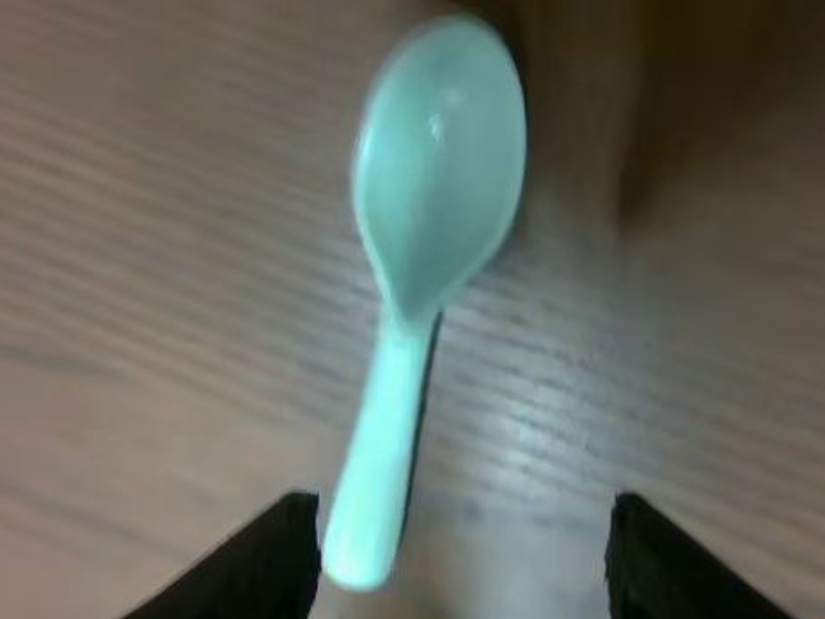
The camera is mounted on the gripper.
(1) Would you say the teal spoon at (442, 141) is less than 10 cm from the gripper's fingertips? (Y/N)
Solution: Y
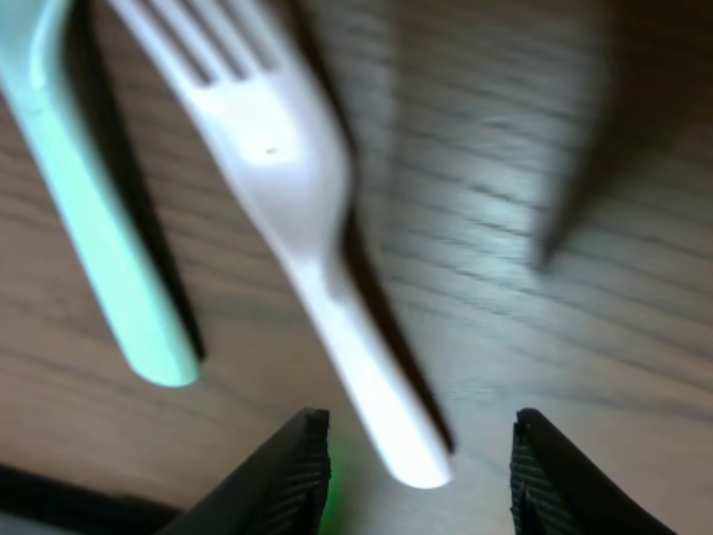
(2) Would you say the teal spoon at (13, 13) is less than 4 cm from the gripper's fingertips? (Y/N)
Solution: N
